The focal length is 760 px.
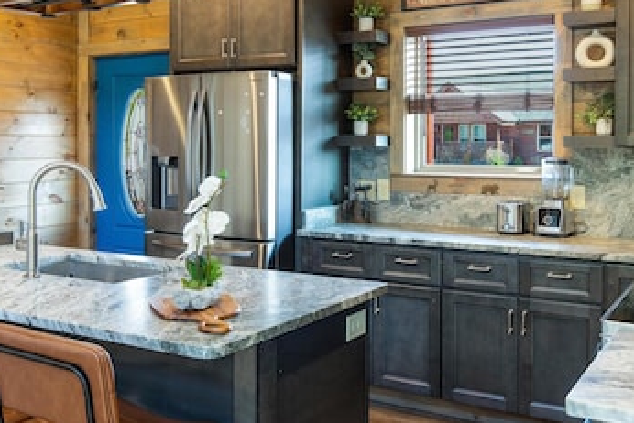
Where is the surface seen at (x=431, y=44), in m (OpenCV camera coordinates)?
(0.68, -0.98, 4.38)

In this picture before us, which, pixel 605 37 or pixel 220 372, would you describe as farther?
pixel 605 37

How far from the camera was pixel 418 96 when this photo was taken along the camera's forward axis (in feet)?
14.5

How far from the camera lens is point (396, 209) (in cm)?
449

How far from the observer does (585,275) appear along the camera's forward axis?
3388mm

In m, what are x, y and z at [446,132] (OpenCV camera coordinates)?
(0.76, -0.46, 4.40)

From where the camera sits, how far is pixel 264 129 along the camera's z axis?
4.01m

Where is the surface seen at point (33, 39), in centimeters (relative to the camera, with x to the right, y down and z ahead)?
(-203, -124, 537)

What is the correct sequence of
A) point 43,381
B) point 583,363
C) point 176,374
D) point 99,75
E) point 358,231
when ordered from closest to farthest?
point 43,381 → point 176,374 → point 583,363 → point 358,231 → point 99,75

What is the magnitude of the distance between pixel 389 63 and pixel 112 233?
2.50m

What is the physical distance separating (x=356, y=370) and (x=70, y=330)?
88cm

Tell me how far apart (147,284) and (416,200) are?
2.20m

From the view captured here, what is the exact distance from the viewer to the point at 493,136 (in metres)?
4.24

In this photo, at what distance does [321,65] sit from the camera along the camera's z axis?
424 cm

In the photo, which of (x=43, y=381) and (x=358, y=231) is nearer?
(x=43, y=381)

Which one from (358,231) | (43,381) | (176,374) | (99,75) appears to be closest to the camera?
(43,381)

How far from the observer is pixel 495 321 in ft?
11.8

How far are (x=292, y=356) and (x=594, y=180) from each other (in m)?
2.40

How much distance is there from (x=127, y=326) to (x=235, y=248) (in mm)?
2129

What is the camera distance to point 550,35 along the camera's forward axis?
3.99 m

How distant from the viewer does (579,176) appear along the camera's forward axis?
155 inches

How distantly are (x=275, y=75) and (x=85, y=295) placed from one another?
197cm

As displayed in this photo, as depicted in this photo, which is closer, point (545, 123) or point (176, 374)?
point (176, 374)
